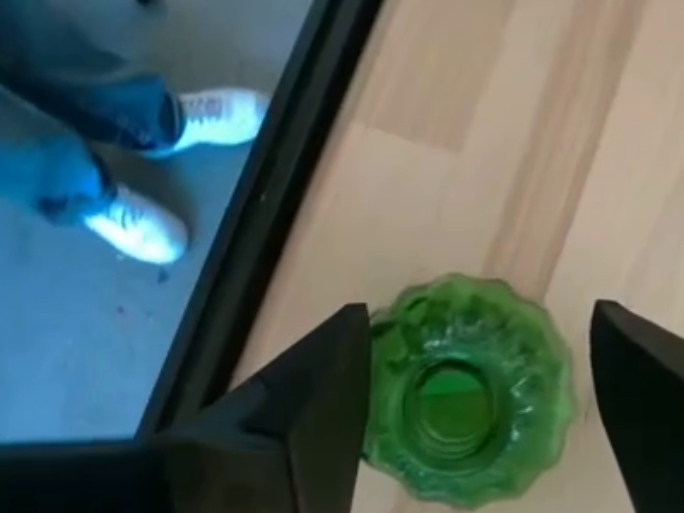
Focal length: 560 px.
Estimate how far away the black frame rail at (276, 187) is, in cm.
21.2
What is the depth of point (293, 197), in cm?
21.4
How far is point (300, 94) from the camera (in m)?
0.217
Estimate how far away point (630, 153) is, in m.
0.200
